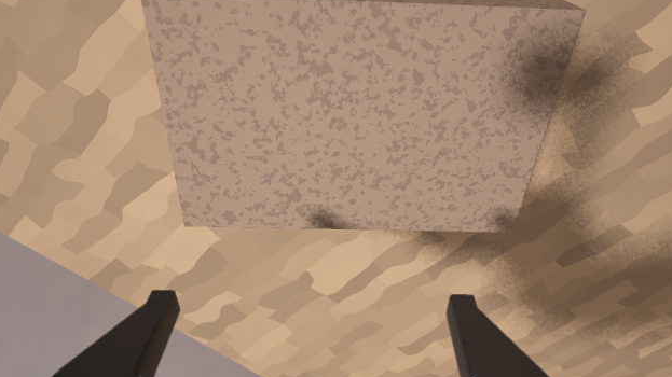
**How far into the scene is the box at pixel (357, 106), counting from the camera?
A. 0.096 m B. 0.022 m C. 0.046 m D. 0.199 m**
D.

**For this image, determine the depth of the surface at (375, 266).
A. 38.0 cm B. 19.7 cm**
A.

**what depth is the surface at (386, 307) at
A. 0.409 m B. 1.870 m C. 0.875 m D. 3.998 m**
A.

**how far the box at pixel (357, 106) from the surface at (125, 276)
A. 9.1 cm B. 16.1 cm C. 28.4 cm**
C.

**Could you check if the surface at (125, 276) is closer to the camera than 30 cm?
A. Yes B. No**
B.

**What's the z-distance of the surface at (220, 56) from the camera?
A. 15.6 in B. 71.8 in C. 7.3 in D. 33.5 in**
C.

